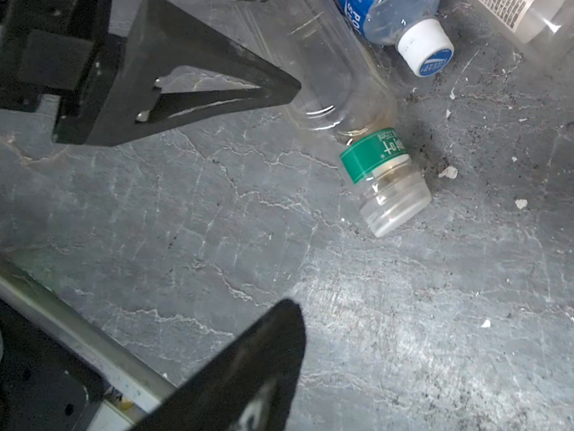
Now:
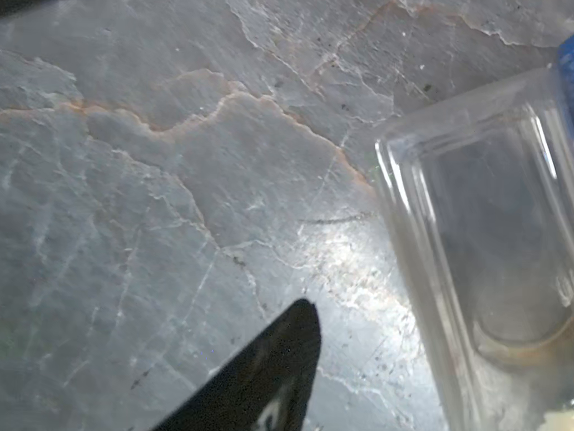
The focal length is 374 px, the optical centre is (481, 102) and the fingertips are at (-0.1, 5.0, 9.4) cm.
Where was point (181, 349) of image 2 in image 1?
[192, 218]
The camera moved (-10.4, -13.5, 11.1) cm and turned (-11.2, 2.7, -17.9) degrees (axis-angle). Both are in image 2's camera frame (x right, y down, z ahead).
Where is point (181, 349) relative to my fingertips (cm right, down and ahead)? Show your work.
Match in image 1: (192, 218)
Lens distortion: small
With the camera's turn undone = (192, 218) rotated by (11.2, -2.7, 17.9) degrees = (157, 48)
Shift in y = 48 − 349 = -301 px
Pixels from centre = 48 − 102 = -54 px
Depth = (focal length × move down − pixels from centre × move ahead) / shift = (374 × (-13.5) − (-54) × 11.1) / (-301) = (-5049 − (-599.4)) / (-301) = -4449.6 / (-301) = 14.8 cm
Right of the camera ≈ -11.9 cm
Down from the camera ≈ 9.2 cm
From the fingertips = (right, down, depth) − fingertips = (-11.9, 9.2, 14.8) − (-0.1, 5.0, 9.4) = (-11.8, 4.2, 5.4) cm
Would closing now pinch that exact spot? no
